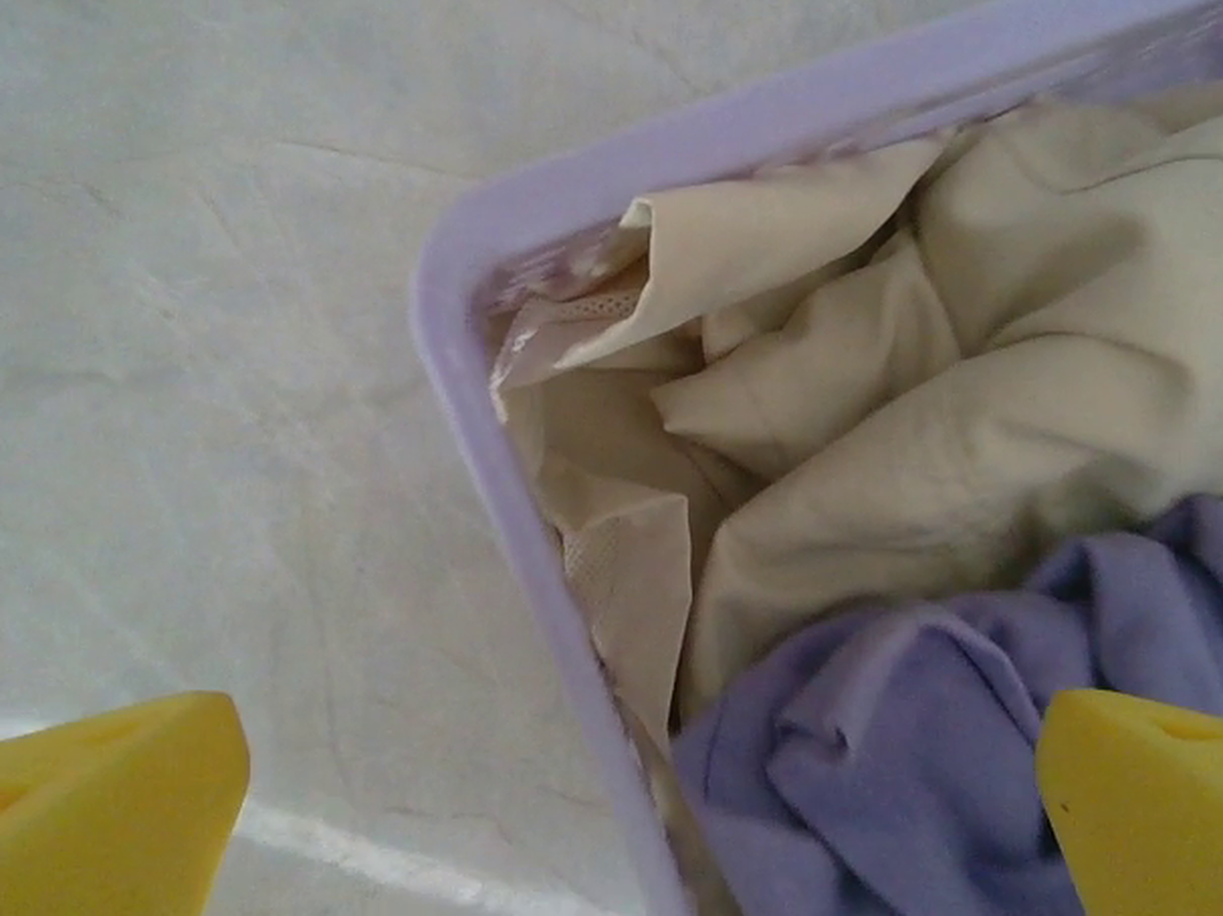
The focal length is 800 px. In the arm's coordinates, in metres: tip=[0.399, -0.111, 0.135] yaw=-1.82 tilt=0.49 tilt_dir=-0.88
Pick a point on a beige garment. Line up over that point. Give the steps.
Beige garment: pixel (949, 412)
Where the gripper would land: (579, 650)
Error right in the image ≈ 0.068 m
Error up in the image ≈ 0.035 m
Image right, in the arm's axes = (cos(yaw), sin(yaw)) = (cos(-1.82), sin(-1.82)) = (-0.247, -0.969)
Image up, in the arm's axes = (-sin(yaw), cos(yaw)) = (0.969, -0.247)
Move = error right × image right + error up × image up = 0.068 × (-0.247, -0.969) + 0.035 × (0.969, -0.247) = (0.017, -0.075) m
New position = tip + move = (0.399, -0.111) + (0.017, -0.075) = (0.416, -0.186) m
Distance to move = √(0.017² + (-0.075)²) = 0.077 m
Lined up before the move (within 0.02 m)? 0.077 ≥ 0.02, so no
